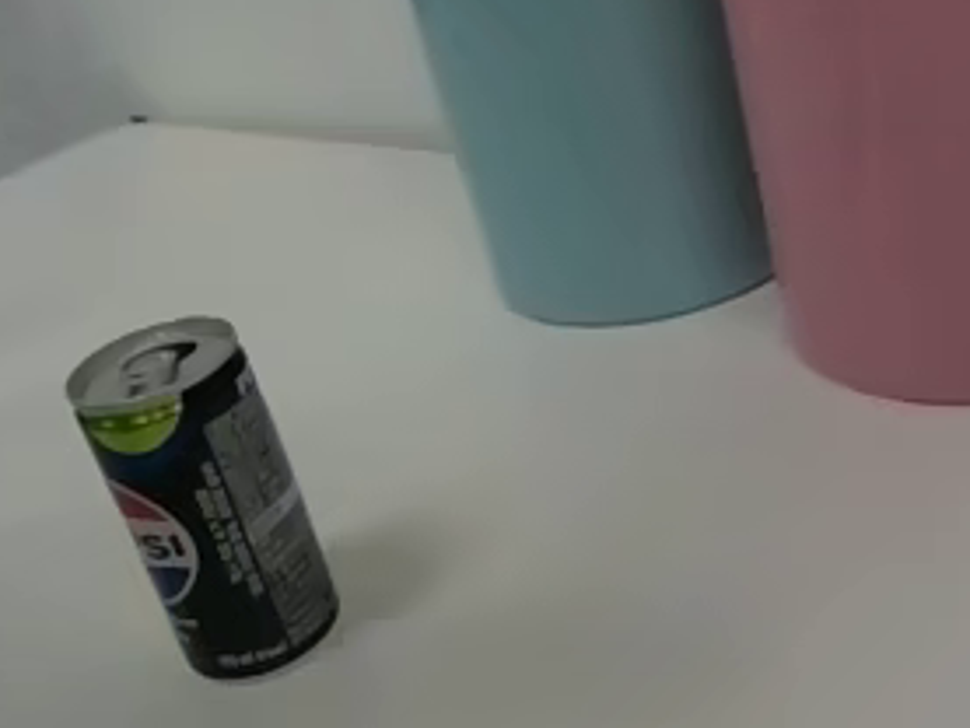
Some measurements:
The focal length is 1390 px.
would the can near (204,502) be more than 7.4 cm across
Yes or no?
No
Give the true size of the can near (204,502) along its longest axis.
11.3 cm
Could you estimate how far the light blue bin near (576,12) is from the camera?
51.2 cm
